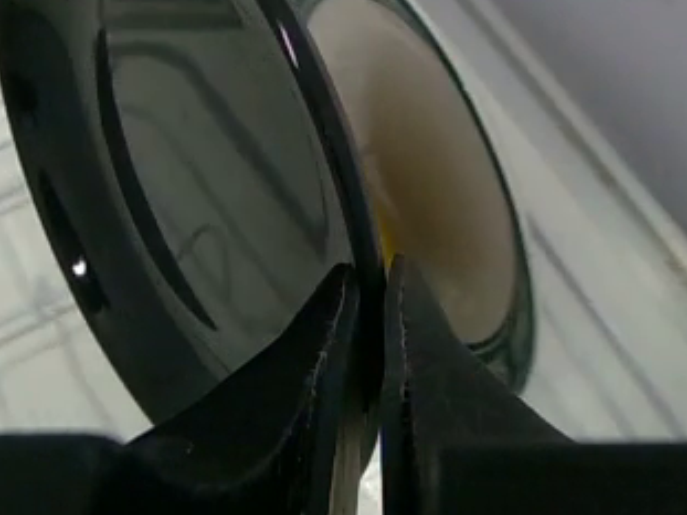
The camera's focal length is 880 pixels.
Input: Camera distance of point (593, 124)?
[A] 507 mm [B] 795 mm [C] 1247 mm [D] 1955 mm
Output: A
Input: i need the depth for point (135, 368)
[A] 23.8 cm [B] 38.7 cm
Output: A
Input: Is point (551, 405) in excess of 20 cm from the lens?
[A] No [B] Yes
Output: B
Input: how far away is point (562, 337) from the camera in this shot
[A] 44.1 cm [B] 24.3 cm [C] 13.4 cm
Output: A
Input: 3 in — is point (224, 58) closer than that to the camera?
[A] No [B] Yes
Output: A
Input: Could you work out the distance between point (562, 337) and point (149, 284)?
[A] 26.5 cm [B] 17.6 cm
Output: A
